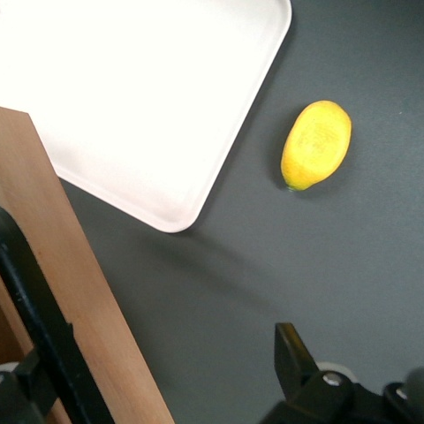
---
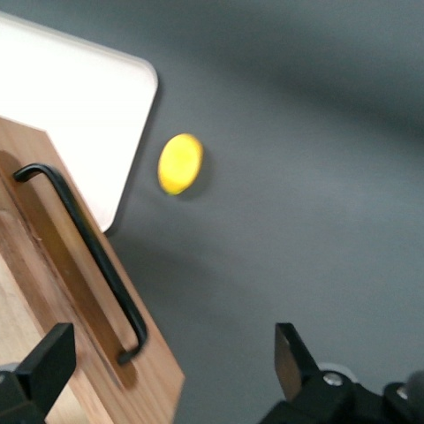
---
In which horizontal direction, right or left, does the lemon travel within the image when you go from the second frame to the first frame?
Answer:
right
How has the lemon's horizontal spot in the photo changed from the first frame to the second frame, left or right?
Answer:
left
